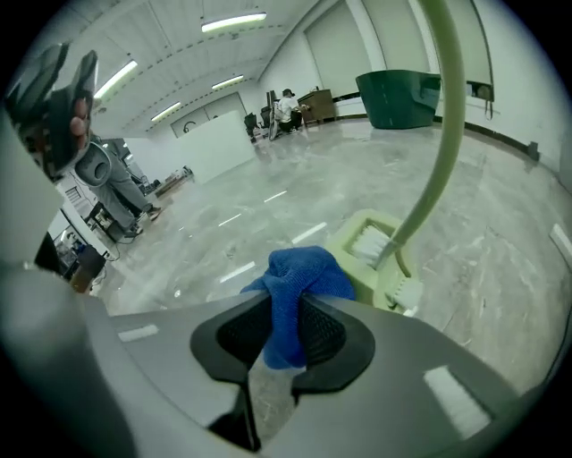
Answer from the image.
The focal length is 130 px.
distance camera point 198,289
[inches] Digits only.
11.0

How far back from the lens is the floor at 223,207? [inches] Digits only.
24.0

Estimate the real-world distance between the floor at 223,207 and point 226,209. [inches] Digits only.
1.9

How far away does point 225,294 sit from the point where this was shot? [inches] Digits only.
9.8

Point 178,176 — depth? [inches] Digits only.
200.4

